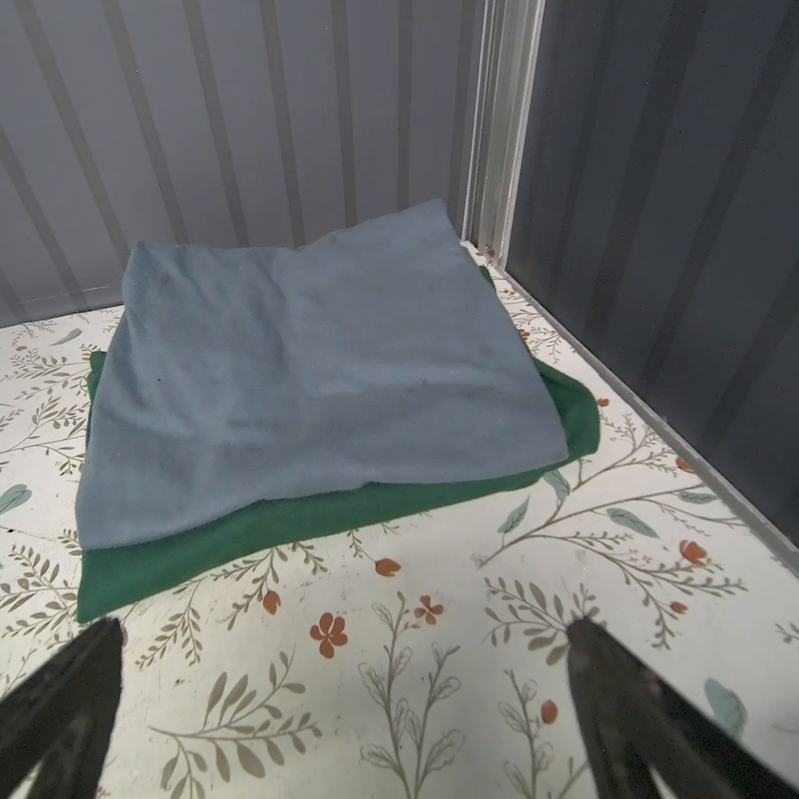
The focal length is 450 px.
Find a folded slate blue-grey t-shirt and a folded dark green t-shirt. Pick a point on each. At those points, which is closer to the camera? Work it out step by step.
Folded slate blue-grey t-shirt: at (317, 374), depth ≈ 26.7 cm
Folded dark green t-shirt: at (214, 554), depth ≈ 21.6 cm
Comparison: 21.6 < 26.7
Closer: folded dark green t-shirt
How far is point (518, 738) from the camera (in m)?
0.168
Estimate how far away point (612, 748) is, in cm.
8.0
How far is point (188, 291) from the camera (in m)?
0.315
